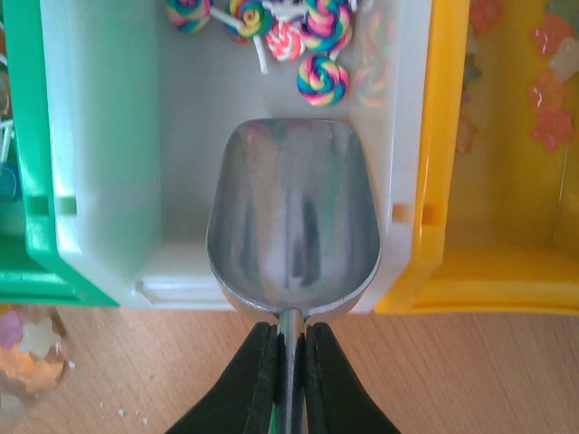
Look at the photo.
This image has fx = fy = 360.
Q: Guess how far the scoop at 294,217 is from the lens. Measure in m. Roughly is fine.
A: 0.13 m.
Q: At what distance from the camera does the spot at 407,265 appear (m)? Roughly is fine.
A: 0.13 m.
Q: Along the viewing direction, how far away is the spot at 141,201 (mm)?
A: 166 mm.
